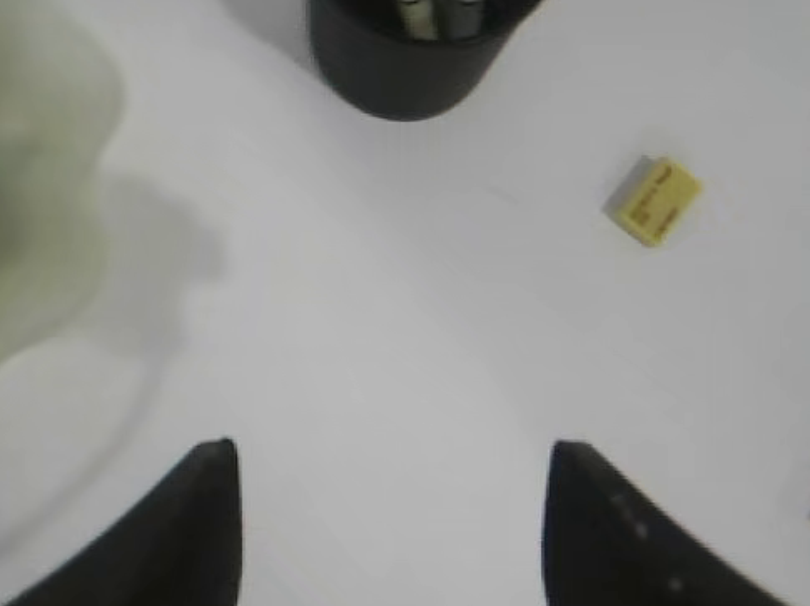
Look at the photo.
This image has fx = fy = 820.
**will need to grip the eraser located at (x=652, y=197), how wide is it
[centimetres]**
2.8 centimetres

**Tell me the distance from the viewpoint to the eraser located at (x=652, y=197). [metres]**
0.339 metres

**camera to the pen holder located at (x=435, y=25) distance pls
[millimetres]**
305 millimetres

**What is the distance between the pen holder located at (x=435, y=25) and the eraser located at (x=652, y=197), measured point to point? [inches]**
4.5 inches

